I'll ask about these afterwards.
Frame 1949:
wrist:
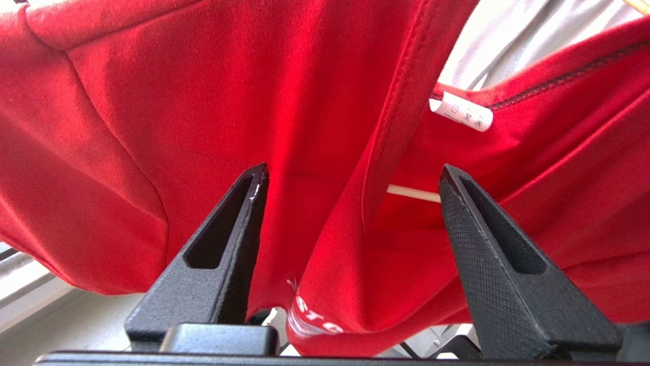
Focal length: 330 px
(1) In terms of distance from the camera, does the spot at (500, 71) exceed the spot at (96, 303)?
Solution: No
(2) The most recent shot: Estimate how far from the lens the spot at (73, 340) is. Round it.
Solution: 112 centimetres
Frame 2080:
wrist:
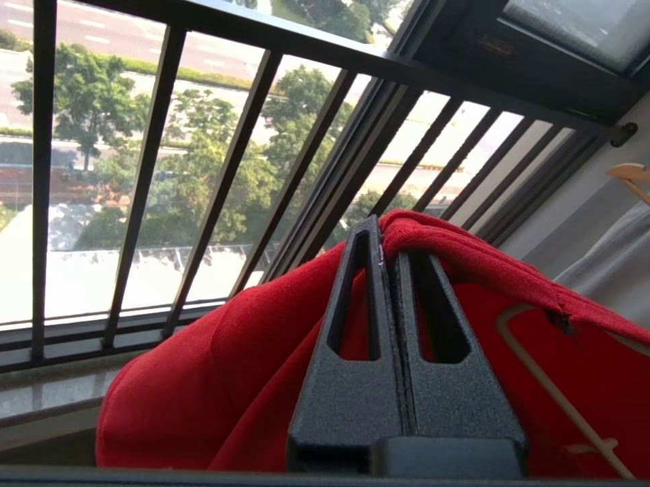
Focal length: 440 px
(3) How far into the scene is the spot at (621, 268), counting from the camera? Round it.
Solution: 77 centimetres
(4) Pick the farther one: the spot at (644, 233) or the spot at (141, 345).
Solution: The spot at (141, 345)
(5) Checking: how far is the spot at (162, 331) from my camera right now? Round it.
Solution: 112 centimetres
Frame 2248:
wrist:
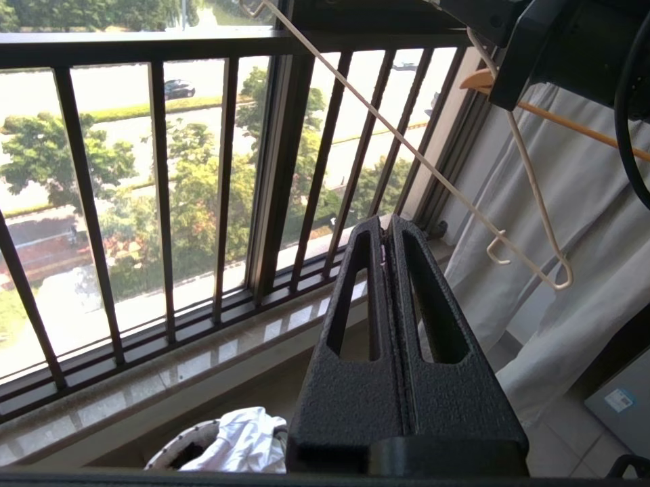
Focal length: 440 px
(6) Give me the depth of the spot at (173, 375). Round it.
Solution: 121 centimetres
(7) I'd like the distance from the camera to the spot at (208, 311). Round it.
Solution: 132 centimetres
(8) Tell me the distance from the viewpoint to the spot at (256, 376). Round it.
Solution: 150 centimetres
